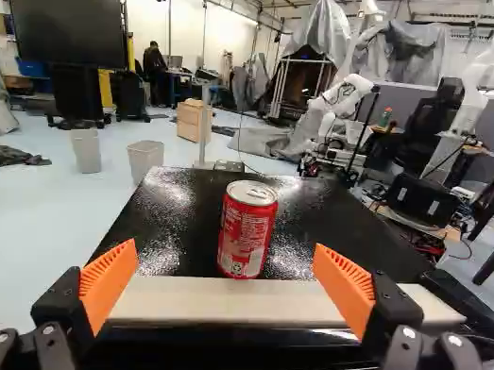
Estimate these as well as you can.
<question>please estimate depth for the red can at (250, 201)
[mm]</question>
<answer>219 millimeters</answer>
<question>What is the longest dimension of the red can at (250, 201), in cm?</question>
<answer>10.9 centimeters</answer>
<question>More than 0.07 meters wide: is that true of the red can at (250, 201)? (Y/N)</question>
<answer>N</answer>
